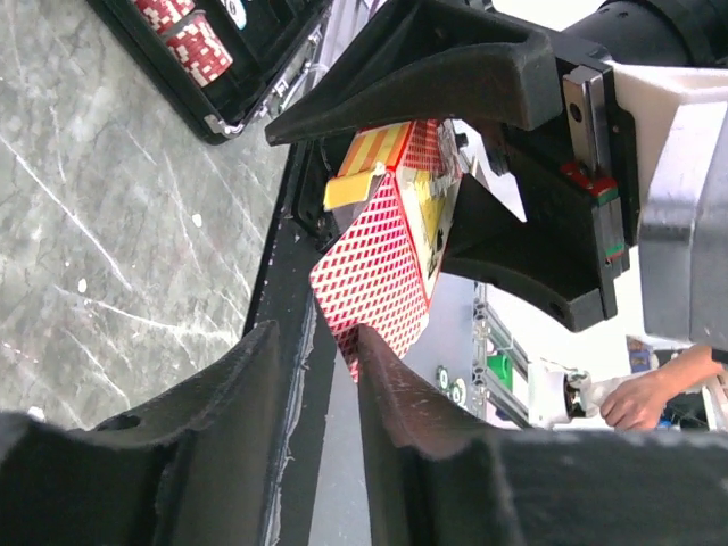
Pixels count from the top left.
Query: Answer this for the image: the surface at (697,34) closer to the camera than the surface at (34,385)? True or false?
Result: True
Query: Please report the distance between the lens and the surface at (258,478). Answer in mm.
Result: About 105 mm from the camera.
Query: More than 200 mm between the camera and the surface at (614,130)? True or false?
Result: False
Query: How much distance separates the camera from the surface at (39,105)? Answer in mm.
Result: Looks like 280 mm.
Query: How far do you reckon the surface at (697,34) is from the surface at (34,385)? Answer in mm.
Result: It comes to 328 mm.
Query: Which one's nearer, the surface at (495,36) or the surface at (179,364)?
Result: The surface at (495,36).
